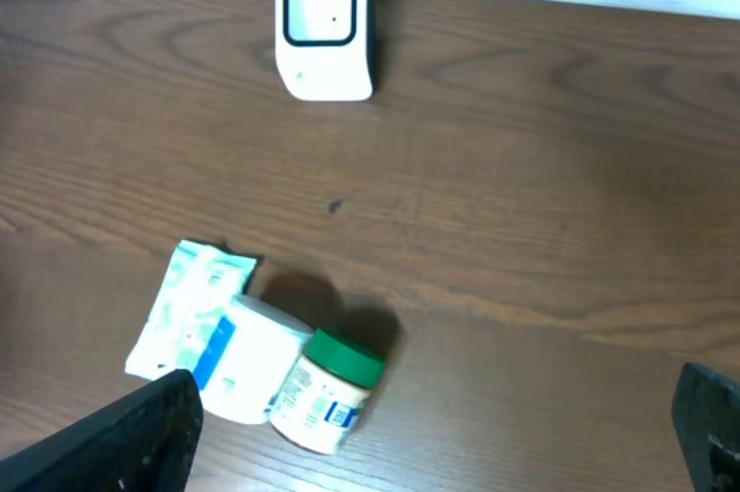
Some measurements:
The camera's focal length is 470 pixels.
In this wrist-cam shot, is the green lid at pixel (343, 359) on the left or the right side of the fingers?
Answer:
left
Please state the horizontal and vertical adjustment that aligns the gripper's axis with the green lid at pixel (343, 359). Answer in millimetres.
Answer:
69 millimetres left, then 174 millimetres down
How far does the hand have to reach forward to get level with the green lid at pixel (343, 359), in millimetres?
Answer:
228 millimetres
